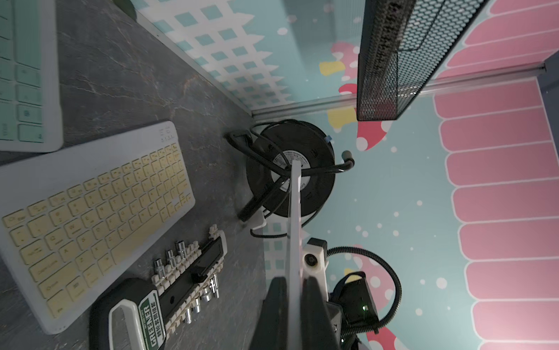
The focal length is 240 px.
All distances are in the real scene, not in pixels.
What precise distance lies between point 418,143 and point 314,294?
82.4cm

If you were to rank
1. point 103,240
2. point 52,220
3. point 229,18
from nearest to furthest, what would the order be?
point 52,220, point 103,240, point 229,18

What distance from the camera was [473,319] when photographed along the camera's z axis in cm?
69.8

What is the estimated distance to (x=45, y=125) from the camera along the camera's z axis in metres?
0.235

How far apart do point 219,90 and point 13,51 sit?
435 millimetres

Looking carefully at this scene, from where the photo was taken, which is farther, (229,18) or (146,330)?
(229,18)

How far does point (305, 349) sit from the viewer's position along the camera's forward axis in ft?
0.217

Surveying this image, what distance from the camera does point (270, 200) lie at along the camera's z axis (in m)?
0.624

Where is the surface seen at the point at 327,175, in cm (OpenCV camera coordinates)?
(12.1, -0.1, 58.5)

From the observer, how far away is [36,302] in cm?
22.6

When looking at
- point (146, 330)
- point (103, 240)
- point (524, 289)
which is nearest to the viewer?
point (103, 240)

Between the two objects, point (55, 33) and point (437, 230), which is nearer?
point (55, 33)

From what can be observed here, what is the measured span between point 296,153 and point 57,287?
455 millimetres

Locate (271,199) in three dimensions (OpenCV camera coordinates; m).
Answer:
(-0.019, 0.058, 0.624)

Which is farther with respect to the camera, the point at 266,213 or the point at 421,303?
the point at 421,303

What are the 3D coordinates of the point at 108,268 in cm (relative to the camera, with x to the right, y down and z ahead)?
(-19.4, 9.8, 29.0)

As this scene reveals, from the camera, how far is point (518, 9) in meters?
0.448

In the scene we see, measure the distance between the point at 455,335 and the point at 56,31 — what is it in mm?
1060

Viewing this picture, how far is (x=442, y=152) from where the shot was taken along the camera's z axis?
2.426ft

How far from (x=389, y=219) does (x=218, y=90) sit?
64.2 cm

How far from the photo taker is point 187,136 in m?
0.456

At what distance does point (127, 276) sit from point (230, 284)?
0.293 m

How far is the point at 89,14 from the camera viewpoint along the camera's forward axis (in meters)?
0.285
